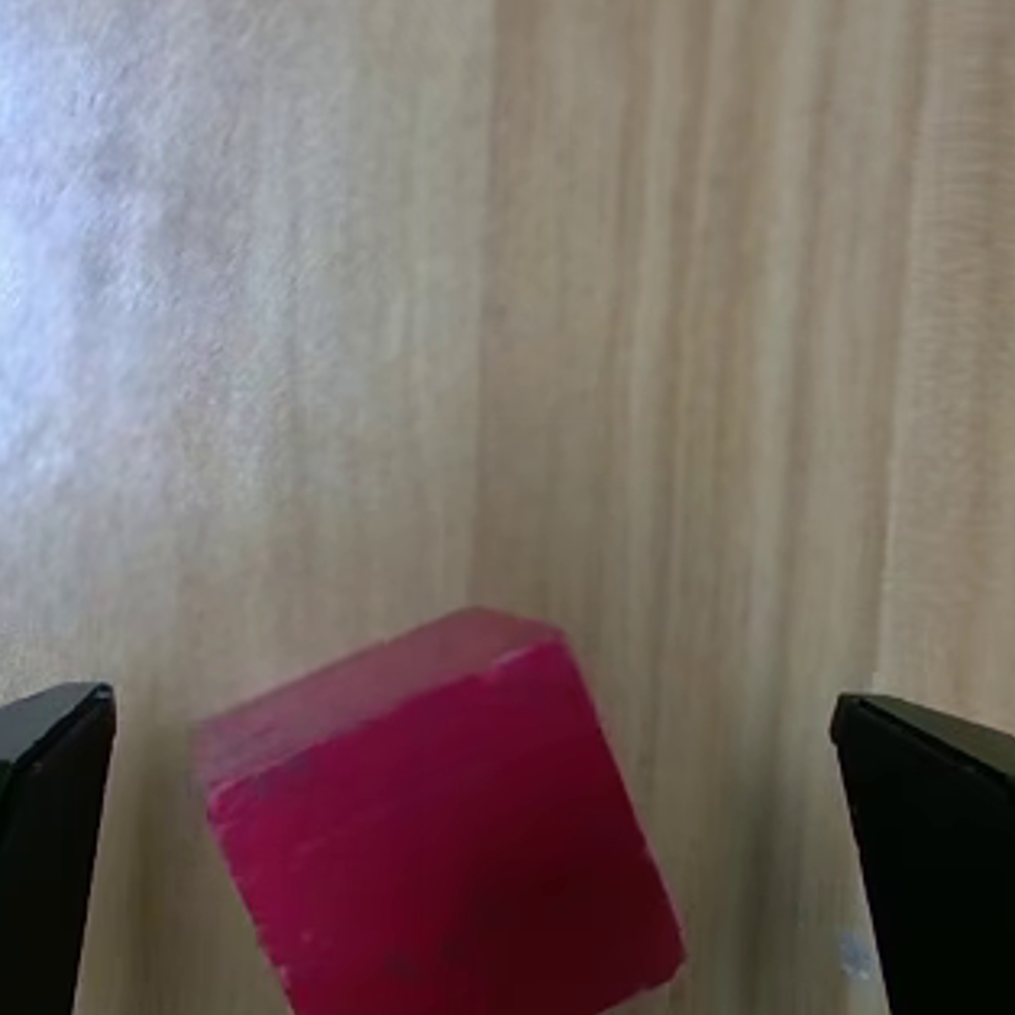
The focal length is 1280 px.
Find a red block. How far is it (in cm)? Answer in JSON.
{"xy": [425, 819], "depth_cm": 11.5}
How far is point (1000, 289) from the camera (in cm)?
17.0
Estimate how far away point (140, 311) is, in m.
0.153
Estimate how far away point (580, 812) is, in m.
0.118
